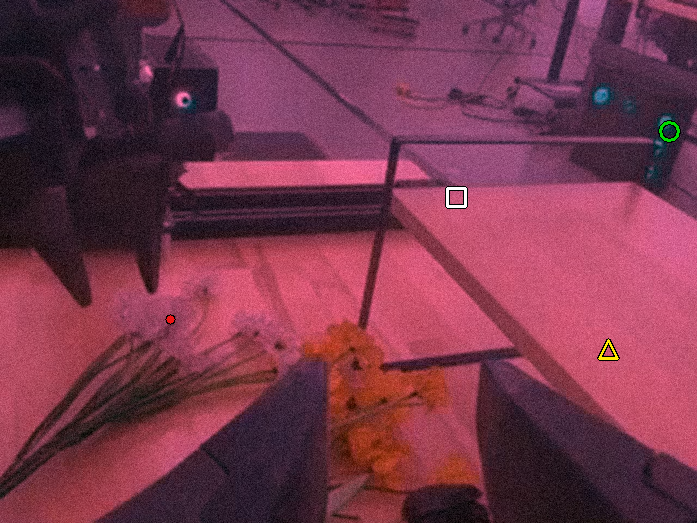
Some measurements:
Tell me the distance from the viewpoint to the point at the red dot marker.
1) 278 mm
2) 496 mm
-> 2) 496 mm
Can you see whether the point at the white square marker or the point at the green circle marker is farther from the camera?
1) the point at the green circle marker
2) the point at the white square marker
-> 1) the point at the green circle marker
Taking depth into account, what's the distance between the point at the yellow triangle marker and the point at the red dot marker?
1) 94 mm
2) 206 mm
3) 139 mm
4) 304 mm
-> 4) 304 mm
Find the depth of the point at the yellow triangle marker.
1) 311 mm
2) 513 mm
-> 1) 311 mm
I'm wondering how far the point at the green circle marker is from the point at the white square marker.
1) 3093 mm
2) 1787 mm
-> 1) 3093 mm
